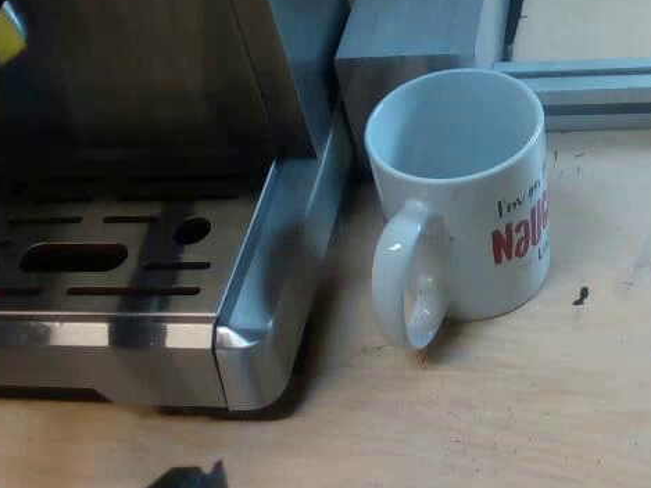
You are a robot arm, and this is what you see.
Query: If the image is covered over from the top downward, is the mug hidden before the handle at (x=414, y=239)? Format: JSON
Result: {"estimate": "yes"}
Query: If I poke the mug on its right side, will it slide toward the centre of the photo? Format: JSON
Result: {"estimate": "yes"}
